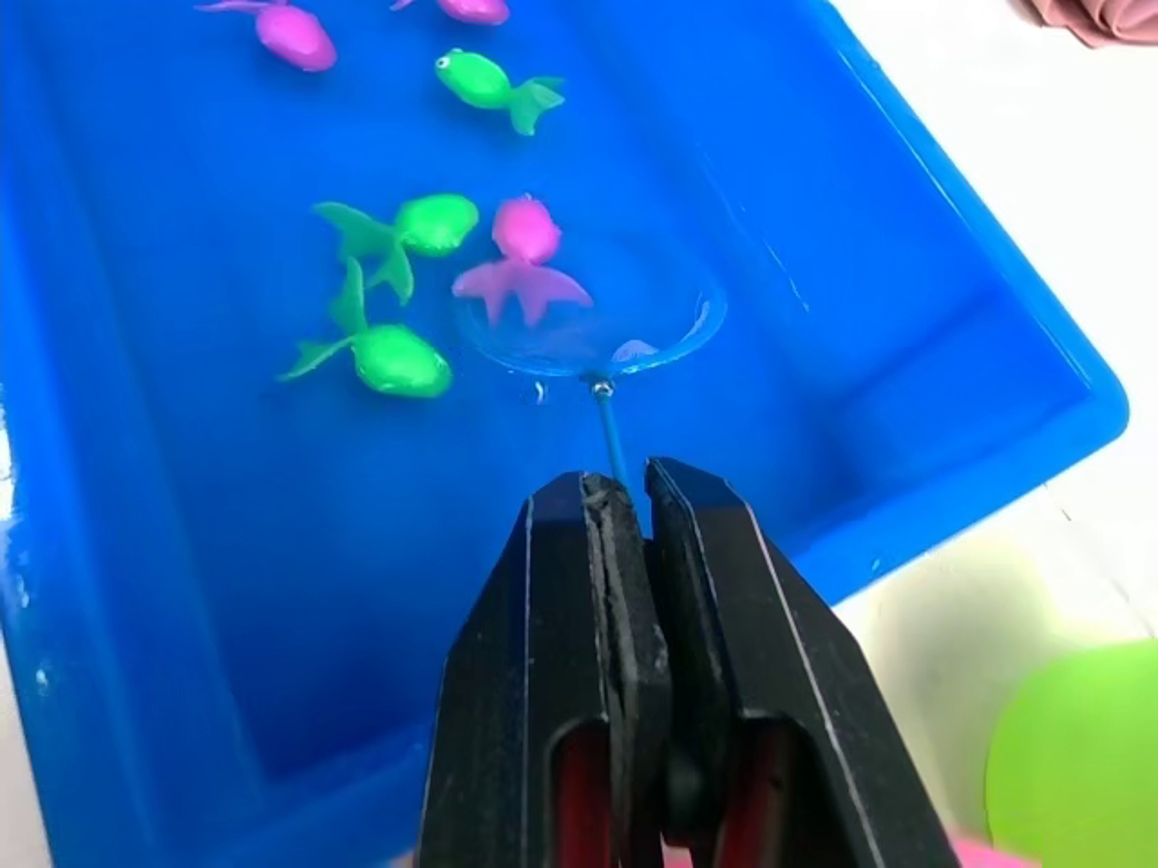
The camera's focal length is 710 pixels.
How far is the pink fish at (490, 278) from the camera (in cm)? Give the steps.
True size ≈ 3.1 cm
Edges: (454, 295), (556, 249)
Apparent size = √((556 − 454)² + (295 − 249)²) = 112 px
Distance from the camera = focal length × true size / apparent size = 710 × 3.1 / 112 = 19.7 cm
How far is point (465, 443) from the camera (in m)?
0.173
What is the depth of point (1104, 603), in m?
0.237
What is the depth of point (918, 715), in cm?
20.1
